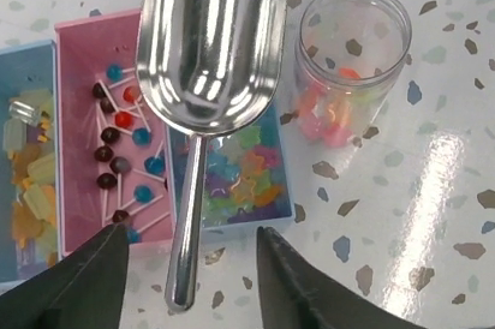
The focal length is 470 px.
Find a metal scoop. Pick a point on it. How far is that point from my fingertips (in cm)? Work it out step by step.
Where the fingertips would meet: pixel (190, 236), depth ≈ 14.8 cm
Metal scoop: pixel (213, 19), depth ≈ 19.1 cm
Forward = object depth − fingertip depth = 19.1 − 14.8 = 4.3 cm
Right of the fingertips ≈ 0.7 cm
Down from the fingertips ≈ -8.1 cm
Straight-line distance = √(forward² + right² + down²) = √(4.3² + 0.7² + (-8.1)²) = 9.2 cm
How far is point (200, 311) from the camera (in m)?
0.342
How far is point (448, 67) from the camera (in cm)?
36.8
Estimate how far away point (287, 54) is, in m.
0.390
